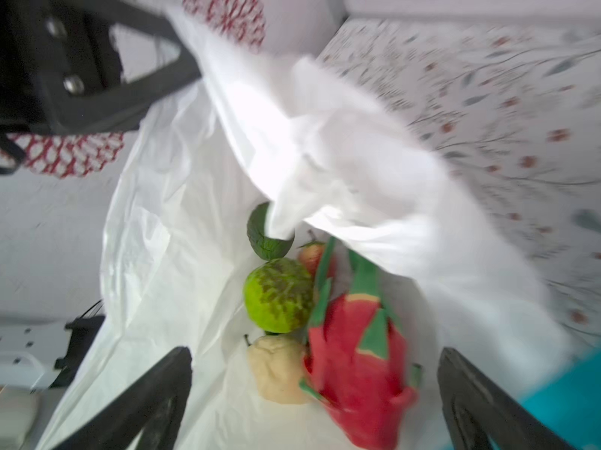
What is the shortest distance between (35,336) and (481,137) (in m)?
0.62

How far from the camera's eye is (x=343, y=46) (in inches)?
21.96

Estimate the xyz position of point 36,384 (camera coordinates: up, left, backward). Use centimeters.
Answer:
(-18.1, 32.0, -33.3)

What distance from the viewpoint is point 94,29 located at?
12.3cm

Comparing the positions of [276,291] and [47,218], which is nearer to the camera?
[276,291]

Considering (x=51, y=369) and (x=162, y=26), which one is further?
(x=51, y=369)

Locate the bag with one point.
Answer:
(175,241)

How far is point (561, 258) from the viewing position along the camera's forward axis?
0.23 meters

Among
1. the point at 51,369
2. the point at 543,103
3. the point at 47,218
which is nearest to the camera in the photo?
the point at 543,103

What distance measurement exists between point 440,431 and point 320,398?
117mm

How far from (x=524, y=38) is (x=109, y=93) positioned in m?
0.48

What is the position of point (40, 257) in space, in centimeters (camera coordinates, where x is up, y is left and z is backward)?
(-6.6, 56.8, -59.3)

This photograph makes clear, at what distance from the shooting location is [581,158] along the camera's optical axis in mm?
244

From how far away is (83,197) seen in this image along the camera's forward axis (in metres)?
0.57

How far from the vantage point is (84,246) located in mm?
625

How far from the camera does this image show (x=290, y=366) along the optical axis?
27.5cm

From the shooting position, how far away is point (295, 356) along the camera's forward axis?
28.0 centimetres

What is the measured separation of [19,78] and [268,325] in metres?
0.23

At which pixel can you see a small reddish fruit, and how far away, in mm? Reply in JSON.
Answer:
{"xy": [311, 253], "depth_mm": 325}
